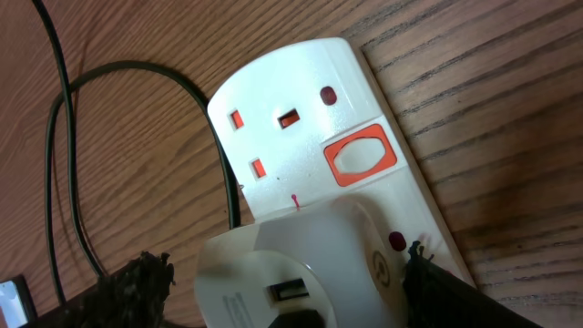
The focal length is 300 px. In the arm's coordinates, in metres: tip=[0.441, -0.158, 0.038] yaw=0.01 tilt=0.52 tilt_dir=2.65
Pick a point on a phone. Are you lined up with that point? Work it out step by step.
Phone: pixel (19, 312)
Going straight down, the gripper lands at: (288, 271)
Gap right in the image ~ -0.363 m
Gap up in the image ~ -0.175 m
Image right, in the arm's axes = (cos(yaw), sin(yaw)) = (cos(0.01), sin(0.01)) = (1.000, 0.010)
Image up, in the arm's axes = (-sin(yaw), cos(yaw)) = (-0.010, 1.000)
Move = gap right * image right + gap up * image up = -0.363 * (1.000, 0.010) + (-0.175) * (-0.010, 1.000) = (-0.361, -0.179) m
New position = tip + move = (0.441, -0.158) + (-0.361, -0.179) = (0.080, -0.337) m
Distance to move = sqrt((-0.361)**2 + (-0.179)**2) = 0.403 m
Lined up (within 0.02 m)? 0.403 >= 0.02, so no
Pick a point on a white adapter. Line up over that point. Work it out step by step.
White adapter: pixel (302, 119)
Going straight down, the gripper lands at: (288, 271)
Gap right in the image ~ -0.007 m (measured parallel to the ground, though from here the point appears right of the landing spot)
Gap up in the image ~ 0.047 m
Image right, in the arm's axes = (cos(yaw), sin(yaw)) = (cos(0.01), sin(0.01)) = (1.000, 0.010)
Image up, in the arm's axes = (-sin(yaw), cos(yaw)) = (-0.010, 1.000)
Move = gap right * image right + gap up * image up = -0.007 * (1.000, 0.010) + 0.047 * (-0.010, 1.000) = (-0.007, 0.047) m
New position = tip + move = (0.441, -0.158) + (-0.007, 0.047) = (0.434, -0.111) m
Distance to move = sqrt((-0.007)**2 + 0.047**2) = 0.048 m
Lined up before the move (within 0.02 m)? 0.048 >= 0.02, so no
